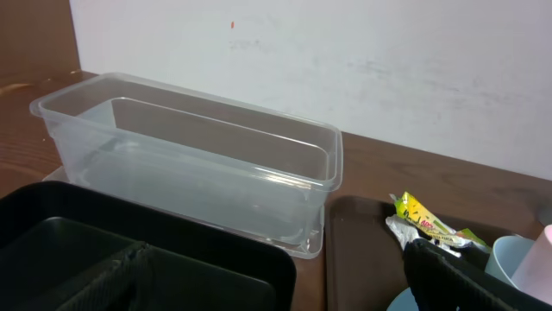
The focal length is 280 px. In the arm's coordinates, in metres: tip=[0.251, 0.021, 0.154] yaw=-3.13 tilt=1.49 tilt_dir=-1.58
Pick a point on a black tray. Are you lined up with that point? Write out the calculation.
Black tray: pixel (67, 225)
Going straight down, the gripper lands: below the image
Gap right in the image: about -0.186 m
Gap up in the image: about 0.145 m
Image right, in the arm's axes = (cos(yaw), sin(yaw)) = (cos(-3.13), sin(-3.13)) = (-1.000, -0.012)
Image up, in the arm's axes = (-sin(yaw), cos(yaw)) = (0.012, -1.000)
Move = gap right * image right + gap up * image up = -0.186 * (-1.000, -0.012) + 0.145 * (0.012, -1.000) = (0.188, -0.143) m
Goal = tip + move = (0.251, 0.021) + (0.188, -0.143) = (0.439, -0.122) m
Distance to move = sqrt(0.188^2 + (-0.143)^2) = 0.236 m
Lined up (within 0.02 m)? 0.236 >= 0.02, so no
